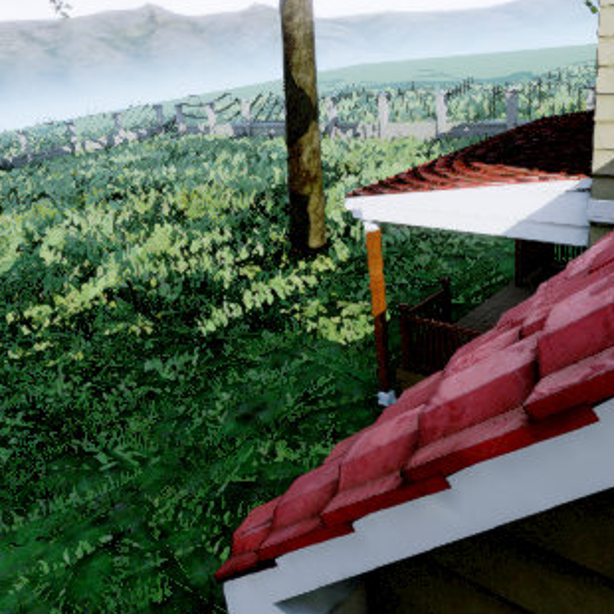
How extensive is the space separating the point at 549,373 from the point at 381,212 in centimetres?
706

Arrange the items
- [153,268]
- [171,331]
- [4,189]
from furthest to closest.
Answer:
1. [4,189]
2. [153,268]
3. [171,331]

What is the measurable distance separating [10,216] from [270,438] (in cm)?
1855

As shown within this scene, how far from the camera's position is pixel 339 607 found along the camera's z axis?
221 centimetres

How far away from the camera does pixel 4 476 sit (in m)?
8.76

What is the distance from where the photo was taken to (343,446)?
290 centimetres

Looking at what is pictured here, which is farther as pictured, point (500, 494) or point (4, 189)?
point (4, 189)

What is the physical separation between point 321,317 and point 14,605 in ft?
23.4

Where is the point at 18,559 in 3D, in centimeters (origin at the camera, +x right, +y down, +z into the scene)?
(-336, 293, 745)

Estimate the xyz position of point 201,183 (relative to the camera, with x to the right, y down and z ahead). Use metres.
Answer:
(-3.96, -4.65, 23.48)

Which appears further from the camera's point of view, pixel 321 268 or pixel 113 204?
pixel 113 204

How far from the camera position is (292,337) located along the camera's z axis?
39.0 feet

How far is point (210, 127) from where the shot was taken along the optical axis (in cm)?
3879

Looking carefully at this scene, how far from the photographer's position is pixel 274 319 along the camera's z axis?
12.5 m

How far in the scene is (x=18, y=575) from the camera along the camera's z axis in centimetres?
722

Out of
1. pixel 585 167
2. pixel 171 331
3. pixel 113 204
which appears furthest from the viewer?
pixel 113 204

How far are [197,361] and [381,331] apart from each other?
4.02m

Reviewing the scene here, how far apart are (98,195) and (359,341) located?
17.7 m

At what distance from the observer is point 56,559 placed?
738 cm

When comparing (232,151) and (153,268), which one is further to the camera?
(232,151)

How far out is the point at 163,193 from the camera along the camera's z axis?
24.8 meters

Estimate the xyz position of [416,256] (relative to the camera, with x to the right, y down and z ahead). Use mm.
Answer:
(2533, -1188, 14635)

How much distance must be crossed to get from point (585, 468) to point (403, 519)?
1.79 feet
